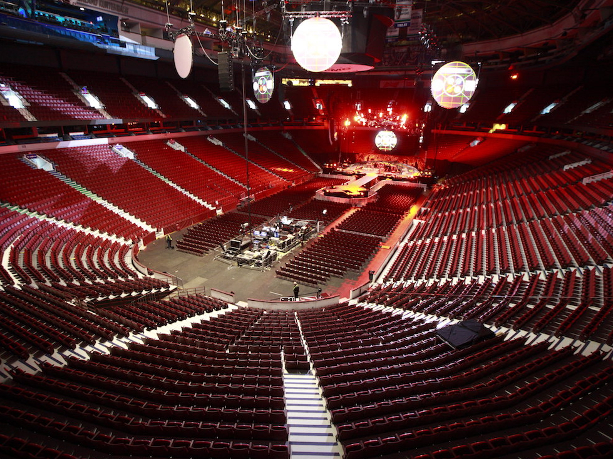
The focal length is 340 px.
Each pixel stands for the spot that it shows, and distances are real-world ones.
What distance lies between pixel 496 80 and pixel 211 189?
36.3 meters

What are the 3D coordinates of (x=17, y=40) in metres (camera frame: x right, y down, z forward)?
(-20.77, -13.60, 24.27)

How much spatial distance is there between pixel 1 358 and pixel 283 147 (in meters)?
37.2

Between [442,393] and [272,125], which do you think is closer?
[442,393]

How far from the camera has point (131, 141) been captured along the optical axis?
29.7 meters

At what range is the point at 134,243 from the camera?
66.3ft

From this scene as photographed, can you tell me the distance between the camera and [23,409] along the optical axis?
6.48 m

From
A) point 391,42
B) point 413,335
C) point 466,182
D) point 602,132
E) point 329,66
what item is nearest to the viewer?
point 329,66

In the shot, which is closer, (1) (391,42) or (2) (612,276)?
(2) (612,276)

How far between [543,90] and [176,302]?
4252 centimetres

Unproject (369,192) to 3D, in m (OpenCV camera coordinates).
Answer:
(6.37, -3.76, 34.37)

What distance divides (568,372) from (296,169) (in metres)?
34.4

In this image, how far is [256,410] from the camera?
22.8ft

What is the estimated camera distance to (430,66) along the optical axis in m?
28.0

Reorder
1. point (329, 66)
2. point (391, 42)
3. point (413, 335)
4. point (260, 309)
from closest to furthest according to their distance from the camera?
point (329, 66) < point (413, 335) < point (260, 309) < point (391, 42)

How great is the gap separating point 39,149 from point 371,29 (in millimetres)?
23585

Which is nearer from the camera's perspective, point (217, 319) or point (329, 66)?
point (329, 66)

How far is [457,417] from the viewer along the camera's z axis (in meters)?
6.66

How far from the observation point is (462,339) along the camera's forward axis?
372 inches

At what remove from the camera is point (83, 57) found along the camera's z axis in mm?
29928

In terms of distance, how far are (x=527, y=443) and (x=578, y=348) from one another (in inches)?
197

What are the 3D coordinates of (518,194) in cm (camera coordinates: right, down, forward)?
(1452, -239, 2351)

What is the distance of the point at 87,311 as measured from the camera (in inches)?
439
